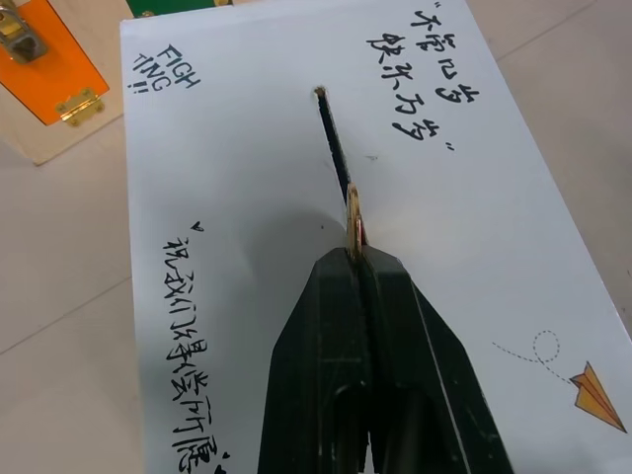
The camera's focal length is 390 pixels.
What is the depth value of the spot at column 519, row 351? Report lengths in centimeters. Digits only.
10
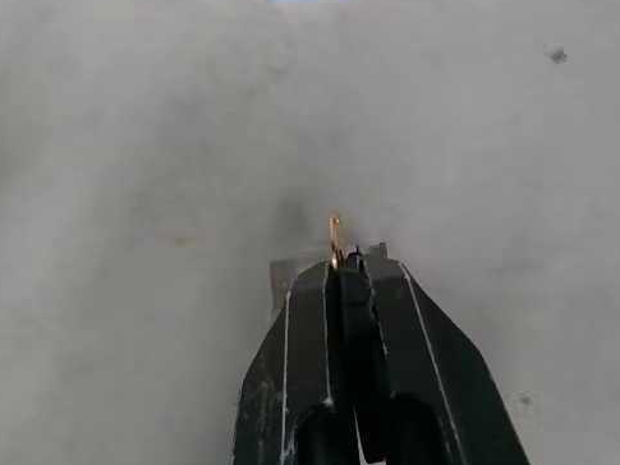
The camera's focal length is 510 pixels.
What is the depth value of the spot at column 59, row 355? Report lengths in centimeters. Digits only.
12
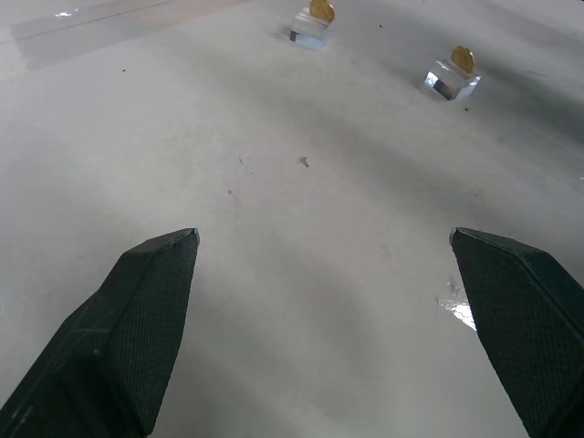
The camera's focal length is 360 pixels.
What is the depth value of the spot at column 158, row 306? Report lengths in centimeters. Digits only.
7
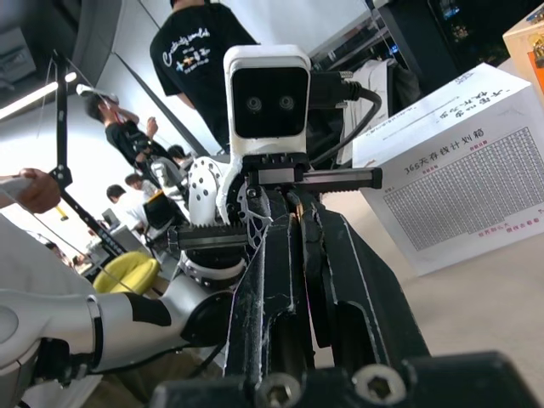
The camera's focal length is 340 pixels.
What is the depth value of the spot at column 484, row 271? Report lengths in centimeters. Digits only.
32
